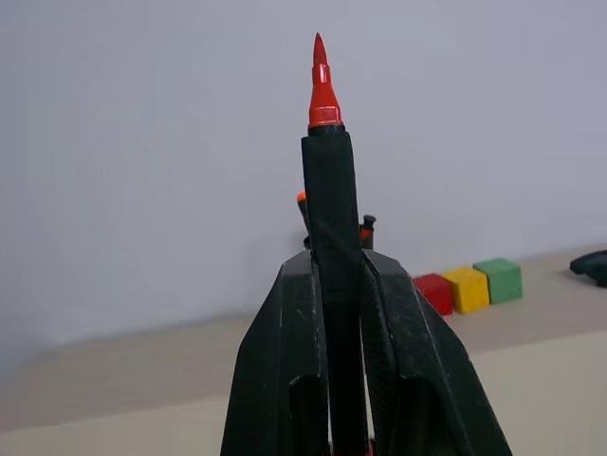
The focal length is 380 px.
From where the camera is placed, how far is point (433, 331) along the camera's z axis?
6.5 cm

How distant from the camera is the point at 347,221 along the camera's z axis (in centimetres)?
9.1

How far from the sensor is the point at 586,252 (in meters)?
0.52

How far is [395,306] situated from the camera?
7.0cm

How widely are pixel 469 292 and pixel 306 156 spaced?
40.1 centimetres

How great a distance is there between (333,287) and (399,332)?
1.08 inches

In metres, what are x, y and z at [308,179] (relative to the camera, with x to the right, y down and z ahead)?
(0.001, -0.012, 0.094)

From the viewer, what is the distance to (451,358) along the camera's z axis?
61 mm

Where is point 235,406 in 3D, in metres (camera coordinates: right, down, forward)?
(-0.010, 0.027, 0.057)

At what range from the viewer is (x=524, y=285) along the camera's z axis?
469 millimetres

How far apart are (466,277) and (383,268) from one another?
0.40 m

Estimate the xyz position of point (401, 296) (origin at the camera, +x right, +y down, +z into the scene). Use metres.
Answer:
(0.019, 0.013, 0.072)

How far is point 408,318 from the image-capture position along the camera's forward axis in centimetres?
6.7

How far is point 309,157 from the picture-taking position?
0.10 m

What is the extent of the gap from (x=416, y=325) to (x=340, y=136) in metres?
0.05

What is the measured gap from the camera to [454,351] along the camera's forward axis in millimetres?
63
